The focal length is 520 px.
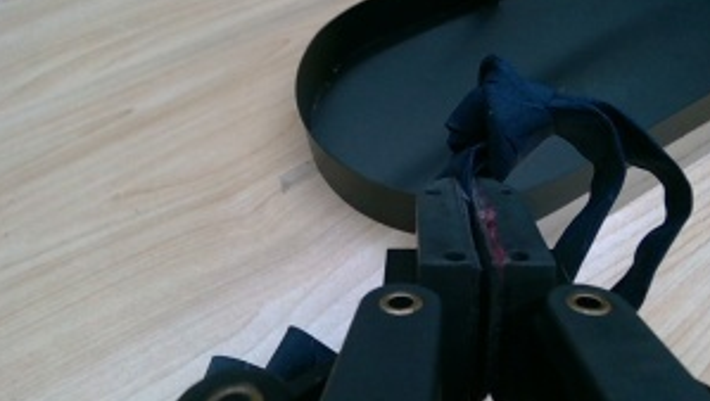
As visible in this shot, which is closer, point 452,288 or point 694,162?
point 452,288

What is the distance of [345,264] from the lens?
0.220 m

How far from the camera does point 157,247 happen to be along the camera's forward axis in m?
0.238

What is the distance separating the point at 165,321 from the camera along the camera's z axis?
0.709 ft

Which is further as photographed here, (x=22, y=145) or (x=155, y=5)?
(x=155, y=5)

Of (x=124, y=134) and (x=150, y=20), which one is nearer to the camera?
(x=124, y=134)

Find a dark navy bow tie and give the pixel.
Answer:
(509, 115)

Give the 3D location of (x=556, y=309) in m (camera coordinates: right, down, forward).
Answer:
(0.027, 0.015, 0.067)

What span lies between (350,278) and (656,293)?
0.406 feet

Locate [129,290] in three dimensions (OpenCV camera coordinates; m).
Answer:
(-0.093, 0.038, 0.227)

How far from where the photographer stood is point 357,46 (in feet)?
0.960

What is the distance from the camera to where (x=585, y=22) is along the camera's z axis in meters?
0.292

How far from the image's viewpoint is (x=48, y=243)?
24.7cm

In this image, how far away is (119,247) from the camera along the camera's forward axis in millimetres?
241

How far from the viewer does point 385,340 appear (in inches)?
2.51

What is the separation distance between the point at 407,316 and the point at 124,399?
17.1 cm

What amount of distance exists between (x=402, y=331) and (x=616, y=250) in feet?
0.577
